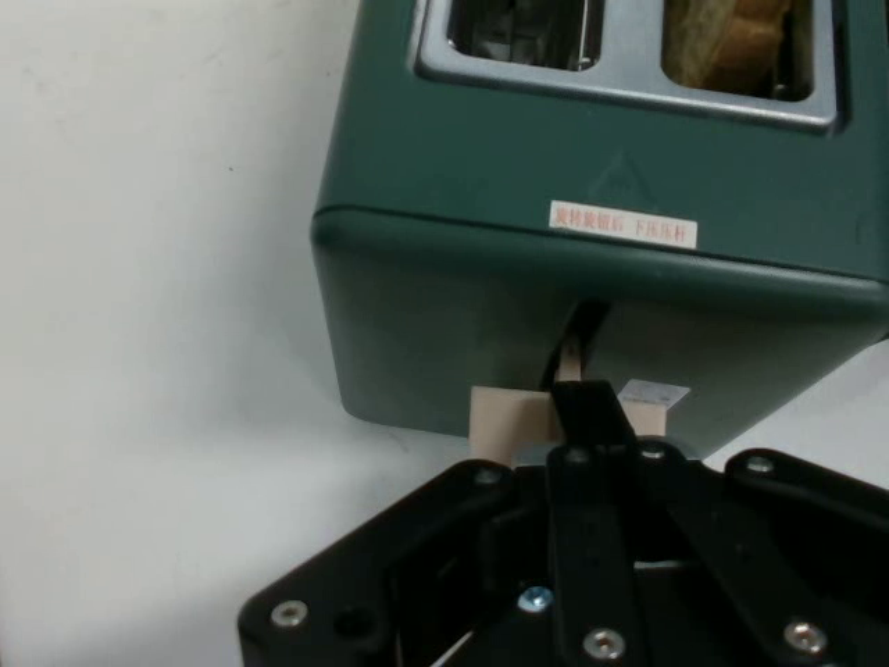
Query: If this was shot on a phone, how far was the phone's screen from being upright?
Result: 68°
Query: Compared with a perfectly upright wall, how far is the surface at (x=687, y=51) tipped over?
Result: 9°
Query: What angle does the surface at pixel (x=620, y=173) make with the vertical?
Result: 88°
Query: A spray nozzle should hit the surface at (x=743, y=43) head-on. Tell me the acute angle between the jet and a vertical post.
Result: 76°
